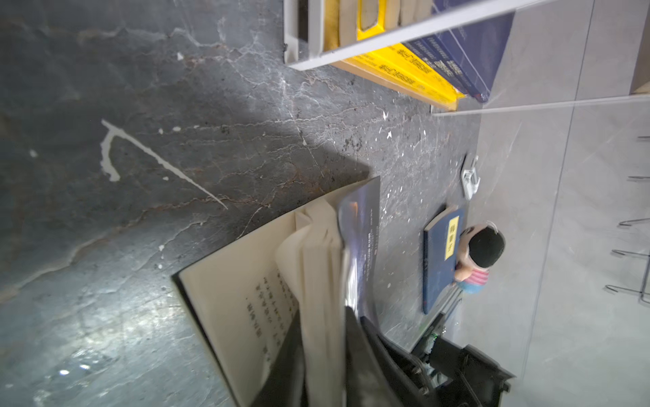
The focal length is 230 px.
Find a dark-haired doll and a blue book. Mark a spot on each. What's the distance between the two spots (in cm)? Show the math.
Dark-haired doll: pixel (481, 245), depth ≈ 55.3 cm
Blue book: pixel (441, 231), depth ≈ 45.0 cm
Offset in the image plane ≈ 15.9 cm
Depth offset = 55.3 - 45.0 = 10.3 cm
Distance = √(offset in the image plane² + depth offset²) = √(15.9² + 10.3²) = 18.9 cm
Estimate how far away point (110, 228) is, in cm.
10.8
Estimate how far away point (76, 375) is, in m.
0.11
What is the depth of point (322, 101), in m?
0.19
